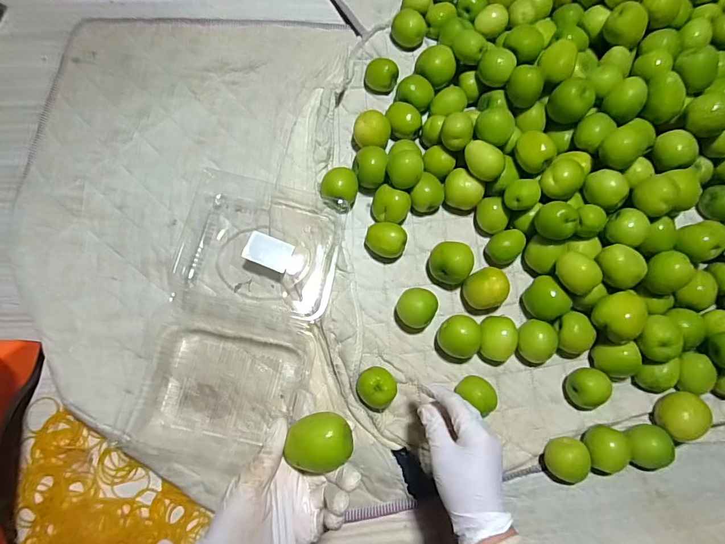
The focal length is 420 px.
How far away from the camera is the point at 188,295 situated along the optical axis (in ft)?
1.845

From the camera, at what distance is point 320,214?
1.897ft

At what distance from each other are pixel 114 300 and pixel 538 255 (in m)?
0.569

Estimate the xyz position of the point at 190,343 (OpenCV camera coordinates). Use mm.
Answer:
(-222, 93, 543)

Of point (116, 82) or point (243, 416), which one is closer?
point (243, 416)

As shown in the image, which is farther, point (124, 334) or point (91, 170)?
point (91, 170)

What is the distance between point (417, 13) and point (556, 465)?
67.5 centimetres

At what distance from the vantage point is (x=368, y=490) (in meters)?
0.508

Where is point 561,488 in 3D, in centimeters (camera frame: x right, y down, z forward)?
(24.3, 26.3, 51.4)

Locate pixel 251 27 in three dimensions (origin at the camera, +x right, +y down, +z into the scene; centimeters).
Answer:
(-18.4, -40.4, 69.8)

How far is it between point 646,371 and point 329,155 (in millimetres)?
509

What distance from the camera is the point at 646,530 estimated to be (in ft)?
1.619

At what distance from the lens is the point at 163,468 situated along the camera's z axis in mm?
498

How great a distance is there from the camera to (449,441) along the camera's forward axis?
1.340 ft

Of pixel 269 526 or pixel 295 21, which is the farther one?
pixel 295 21

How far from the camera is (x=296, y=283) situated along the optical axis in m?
0.564

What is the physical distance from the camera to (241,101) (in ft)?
2.143

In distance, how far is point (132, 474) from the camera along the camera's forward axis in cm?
52.0

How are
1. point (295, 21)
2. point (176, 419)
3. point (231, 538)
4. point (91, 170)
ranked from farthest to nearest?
point (295, 21) → point (91, 170) → point (176, 419) → point (231, 538)

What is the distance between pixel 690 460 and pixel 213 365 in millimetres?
615

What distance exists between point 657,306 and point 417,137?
40.3 cm

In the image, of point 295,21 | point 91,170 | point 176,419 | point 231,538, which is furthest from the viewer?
point 295,21

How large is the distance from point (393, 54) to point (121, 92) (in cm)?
43.0
